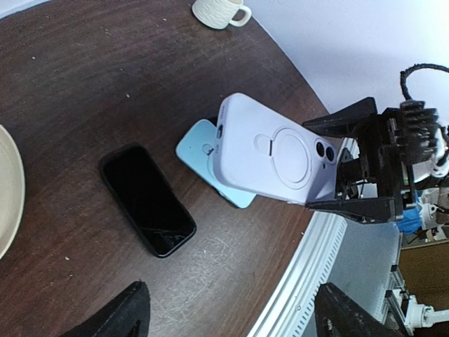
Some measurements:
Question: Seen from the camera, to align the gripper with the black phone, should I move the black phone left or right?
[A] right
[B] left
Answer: A

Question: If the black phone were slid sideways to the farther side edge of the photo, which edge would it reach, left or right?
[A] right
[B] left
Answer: A

